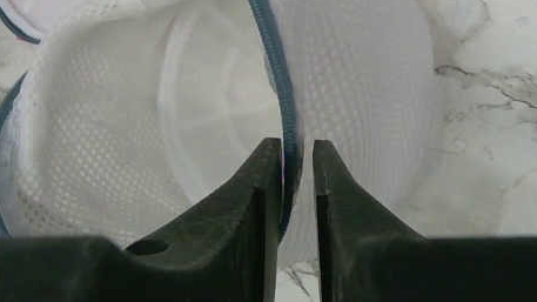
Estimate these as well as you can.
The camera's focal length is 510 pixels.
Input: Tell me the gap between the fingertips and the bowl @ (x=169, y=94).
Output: 5 inches.
